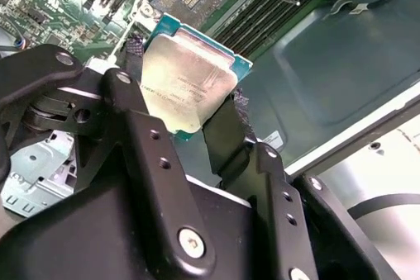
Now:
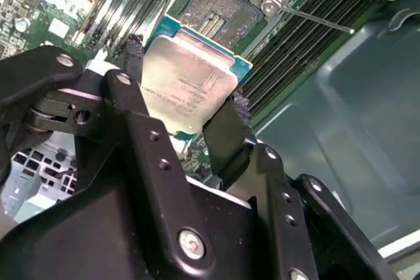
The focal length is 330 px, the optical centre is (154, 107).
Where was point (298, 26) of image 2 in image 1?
[262, 5]
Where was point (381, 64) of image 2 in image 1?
[322, 39]
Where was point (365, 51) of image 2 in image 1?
[312, 30]
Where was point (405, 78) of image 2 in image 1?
[336, 49]
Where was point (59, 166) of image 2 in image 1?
hidden
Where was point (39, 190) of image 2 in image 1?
hidden
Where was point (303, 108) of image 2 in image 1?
[261, 73]
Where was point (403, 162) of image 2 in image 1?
[326, 105]
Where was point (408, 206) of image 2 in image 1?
[323, 132]
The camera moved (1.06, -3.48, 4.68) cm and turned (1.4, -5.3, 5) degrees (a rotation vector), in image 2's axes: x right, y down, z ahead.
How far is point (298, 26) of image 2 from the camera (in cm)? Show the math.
Match in image 1: (262, 5)
Lens distortion: small
With the camera's turn undone = (262, 5) rotated by (-1.4, 5.3, -5) degrees = (287, 0)
Shift in y = 0 - 26 = -26 px
Pixels from centre = 0 - 107 = -107 px
Depth = (focal length × move down - pixels from centre × move ahead) / shift = (330 × (-3.48) - (-107) × 4.68) / (-26) = (-1148.4 - (-500.76)) / (-26) = -647.64 / (-26) = 24.9 cm
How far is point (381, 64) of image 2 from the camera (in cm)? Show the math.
Match in image 1: (322, 39)
Lens distortion: small
With the camera's turn undone = (322, 39) rotated by (-1.4, 5.3, -5) degrees = (355, 28)
Shift in y = 28 - 64 = -36 px
Pixels from centre = 28 - 107 = -79 px
Depth = (focal length × move down - pixels from centre × move ahead) / shift = (330 × (-3.48) - (-79) × 4.68) / (-36) = (-1148.4 - (-369.72)) / (-36) = -778.68 / (-36) = 21.6 cm
